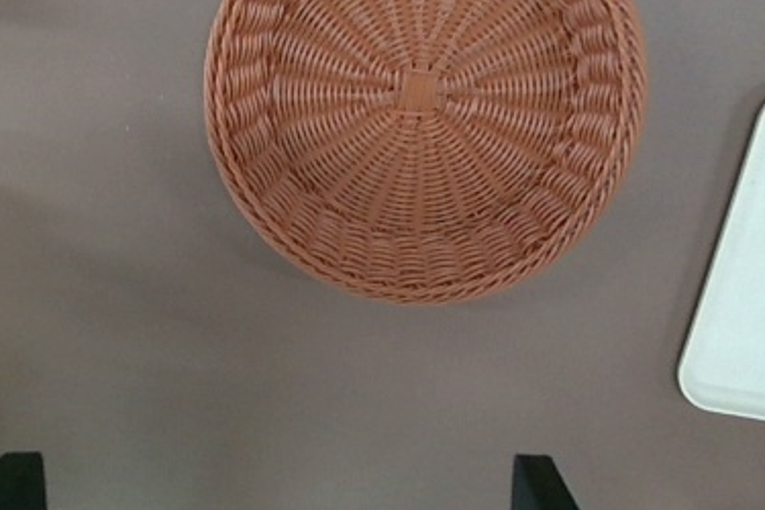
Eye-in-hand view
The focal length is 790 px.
Lining up the fingers on the basket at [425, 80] means moving them 7 centimeters right and 8 centimeters up.
The distance from the camera to the basket is 56 centimeters.
